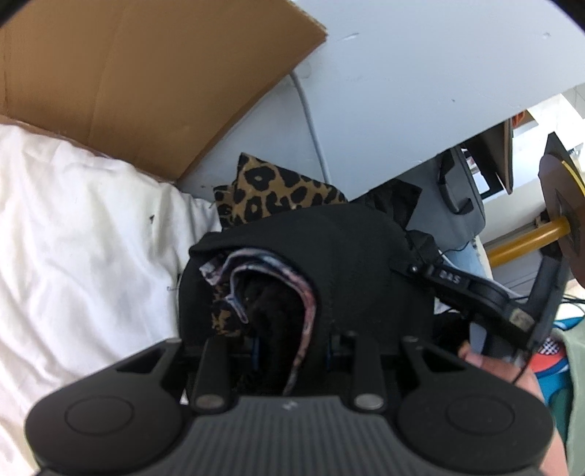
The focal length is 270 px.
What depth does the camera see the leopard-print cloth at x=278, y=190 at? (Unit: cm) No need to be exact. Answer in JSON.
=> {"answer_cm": 24}
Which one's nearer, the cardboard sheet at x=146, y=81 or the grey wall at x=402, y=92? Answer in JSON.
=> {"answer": "cardboard sheet"}
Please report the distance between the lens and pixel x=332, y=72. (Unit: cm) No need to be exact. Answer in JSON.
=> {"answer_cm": 20}
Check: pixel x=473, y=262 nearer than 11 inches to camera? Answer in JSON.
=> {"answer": false}
